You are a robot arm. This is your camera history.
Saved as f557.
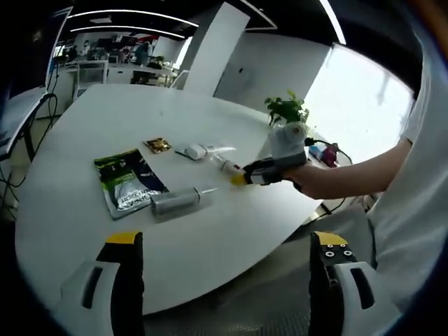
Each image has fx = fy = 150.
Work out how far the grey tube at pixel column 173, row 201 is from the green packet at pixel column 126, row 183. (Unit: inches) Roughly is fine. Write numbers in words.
four inches

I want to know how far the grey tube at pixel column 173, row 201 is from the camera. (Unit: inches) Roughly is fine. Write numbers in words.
nine inches

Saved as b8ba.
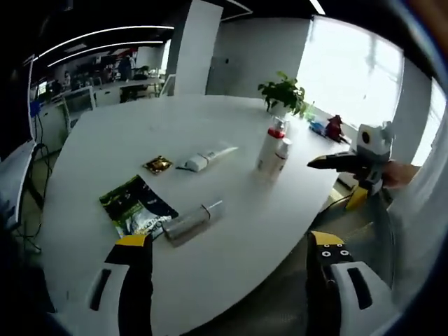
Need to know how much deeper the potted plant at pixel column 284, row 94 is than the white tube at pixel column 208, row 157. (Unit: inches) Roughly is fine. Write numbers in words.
twenty-one inches

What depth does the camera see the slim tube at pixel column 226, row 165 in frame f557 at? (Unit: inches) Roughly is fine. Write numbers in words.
sixteen inches

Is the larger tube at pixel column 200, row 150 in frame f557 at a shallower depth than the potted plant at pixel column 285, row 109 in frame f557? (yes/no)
yes

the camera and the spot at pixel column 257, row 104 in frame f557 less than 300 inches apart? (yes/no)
yes

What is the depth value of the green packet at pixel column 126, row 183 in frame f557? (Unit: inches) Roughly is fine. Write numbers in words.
nine inches

